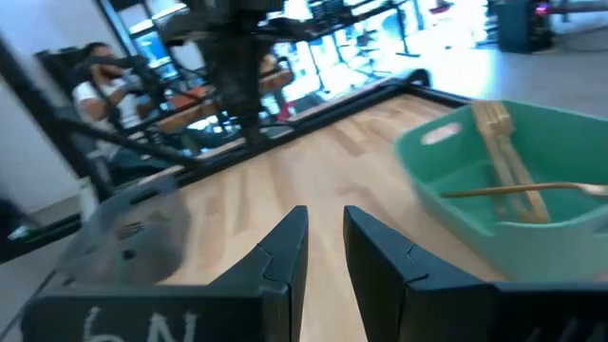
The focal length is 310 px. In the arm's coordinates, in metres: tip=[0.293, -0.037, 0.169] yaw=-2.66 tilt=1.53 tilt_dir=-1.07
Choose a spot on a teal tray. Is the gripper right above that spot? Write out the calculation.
Teal tray: pixel (556, 251)
Where the gripper would land: below the image
Error right in the image ≈ 0.122 m
Error up in the image ≈ 0.069 m
Image right, in the arm's axes = (cos(yaw), sin(yaw)) = (cos(-2.66), sin(-2.66)) = (-0.886, -0.463)
Image up, in the arm's axes = (-sin(yaw), cos(yaw)) = (0.463, -0.886)
Move = error right × image right + error up × image up = 0.122 × (-0.886, -0.463) + 0.069 × (0.463, -0.886) = (-0.076, -0.118) m
Target = tip + move = (0.293, -0.037) + (-0.076, -0.118) = (0.217, -0.155) m
Distance to move = √((-0.076)² + (-0.118)²) = 0.140 m
Lined up (within 0.02 m)? 0.140 ≥ 0.02, so no
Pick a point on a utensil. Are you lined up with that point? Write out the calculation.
Utensil: pixel (592, 190)
Where the gripper would land: below the image
Error right in the image ≈ 0.175 m
Error up in the image ≈ 0.107 m
Image right, in the arm's axes = (cos(yaw), sin(yaw)) = (cos(-2.66), sin(-2.66)) = (-0.886, -0.463)
Image up, in the arm's axes = (-sin(yaw), cos(yaw)) = (0.463, -0.886)
Move = error right × image right + error up × image up = 0.175 × (-0.886, -0.463) + 0.107 × (0.463, -0.886) = (-0.106, -0.176) m
Target = tip + move = (0.293, -0.037) + (-0.106, -0.176) = (0.187, -0.213) m
Distance to move = √((-0.106)² + (-0.176)²) = 0.205 m
Lined up (within 0.02 m)? 0.205 ≥ 0.02, so no
